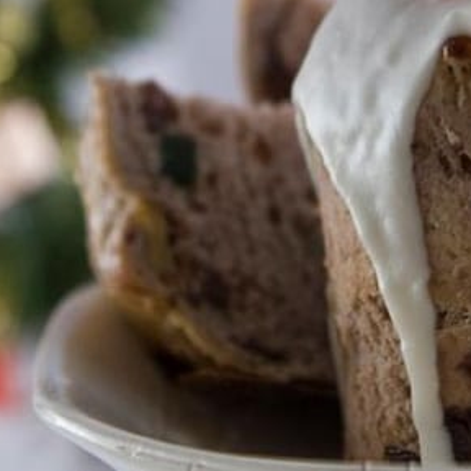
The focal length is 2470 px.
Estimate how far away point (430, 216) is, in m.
0.43
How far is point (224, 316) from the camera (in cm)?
52.7
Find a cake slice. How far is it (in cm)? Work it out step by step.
Pixel: (206, 233)
Edge pixels: (115, 79), (305, 386)
Size in the image = √((305 - 115)² + (386 - 79)²) = 361 px
Real size ≈ 7.8 cm
Depth = focal length × real size / size in the image = 2470 × 7.8 / 361 = 53.4 cm
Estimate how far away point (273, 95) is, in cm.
56.3
